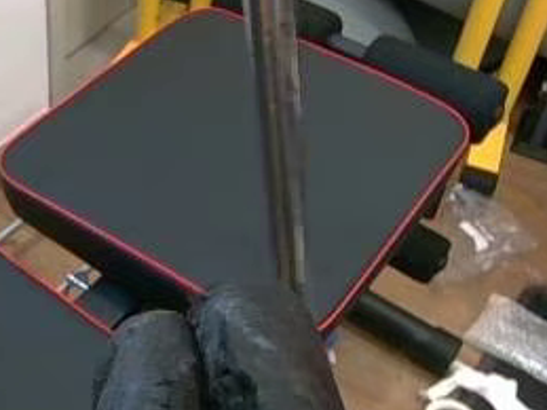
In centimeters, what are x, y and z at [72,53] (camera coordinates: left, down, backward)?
(32.3, -24.4, -134.6)

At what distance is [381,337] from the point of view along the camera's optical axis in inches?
41.97

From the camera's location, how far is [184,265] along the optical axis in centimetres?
55.0

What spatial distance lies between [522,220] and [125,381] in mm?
1212

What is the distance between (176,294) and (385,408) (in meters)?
0.53

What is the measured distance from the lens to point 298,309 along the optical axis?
9.1 cm

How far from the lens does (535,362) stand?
1056mm

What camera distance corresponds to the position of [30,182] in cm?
57.7

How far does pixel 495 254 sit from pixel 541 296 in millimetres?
76

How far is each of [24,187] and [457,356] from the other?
635 mm

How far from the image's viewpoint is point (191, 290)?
21.19 inches

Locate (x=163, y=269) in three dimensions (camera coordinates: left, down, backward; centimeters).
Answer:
(7.1, 4.2, -54.9)

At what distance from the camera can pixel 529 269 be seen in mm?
1173

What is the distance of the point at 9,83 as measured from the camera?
1098 millimetres

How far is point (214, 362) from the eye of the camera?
8.2 cm

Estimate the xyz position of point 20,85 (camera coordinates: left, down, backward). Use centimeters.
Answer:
(34.2, -16.2, -112.1)
